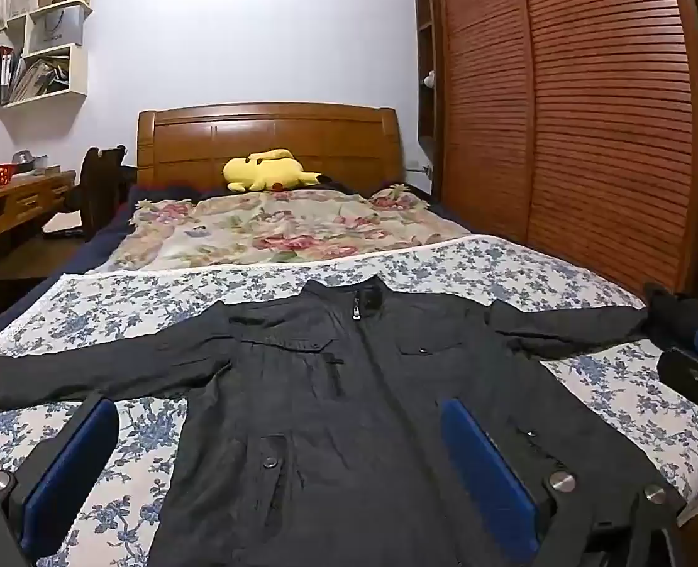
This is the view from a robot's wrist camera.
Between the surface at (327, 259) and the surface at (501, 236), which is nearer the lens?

the surface at (327, 259)

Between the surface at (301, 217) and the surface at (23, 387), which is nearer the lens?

the surface at (23, 387)

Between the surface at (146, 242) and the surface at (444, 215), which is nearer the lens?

the surface at (146, 242)

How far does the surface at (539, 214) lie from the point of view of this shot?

approx. 118.2 cm

